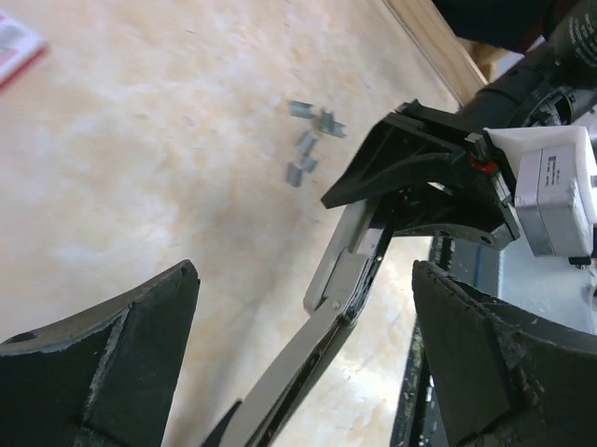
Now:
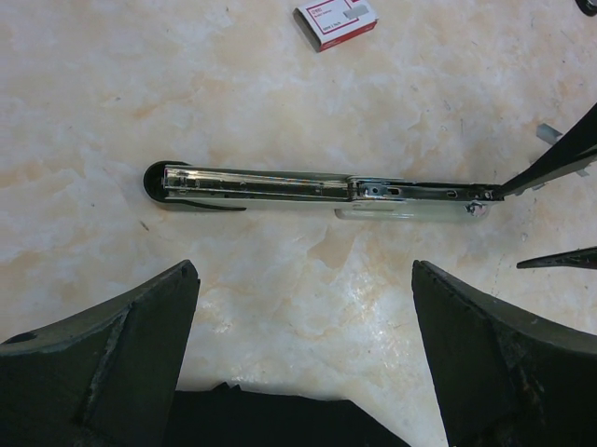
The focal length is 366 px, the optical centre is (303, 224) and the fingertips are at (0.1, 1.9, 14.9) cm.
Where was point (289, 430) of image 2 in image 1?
out of view
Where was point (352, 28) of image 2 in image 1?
[12, 65]
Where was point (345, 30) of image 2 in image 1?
[4, 71]
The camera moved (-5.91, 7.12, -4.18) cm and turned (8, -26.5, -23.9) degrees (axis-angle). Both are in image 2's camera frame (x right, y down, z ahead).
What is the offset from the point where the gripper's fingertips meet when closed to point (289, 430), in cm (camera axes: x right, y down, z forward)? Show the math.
In image 1: out of view, so can't triangulate
Depth by eye ≈ 22.8 cm
Right of the camera ≈ -0.9 cm
Down from the camera ≈ 13.0 cm
From the fingertips = (right, down, depth) − fingertips = (-0.9, 13.0, 22.8) − (0.1, 1.9, 14.9) = (-1.0, 11.1, 7.9) cm
Would closing now pinch that exact spot? no
